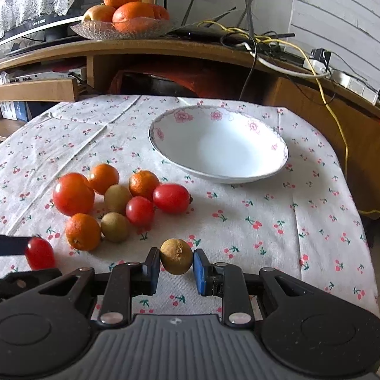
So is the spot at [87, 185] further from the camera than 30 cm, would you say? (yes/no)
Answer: no
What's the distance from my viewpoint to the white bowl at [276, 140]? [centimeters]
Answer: 28.9 cm
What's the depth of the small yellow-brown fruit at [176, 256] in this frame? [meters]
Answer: 0.133 m
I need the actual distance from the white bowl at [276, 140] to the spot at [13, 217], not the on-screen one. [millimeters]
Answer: 351 mm
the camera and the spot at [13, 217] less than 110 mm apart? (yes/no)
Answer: no
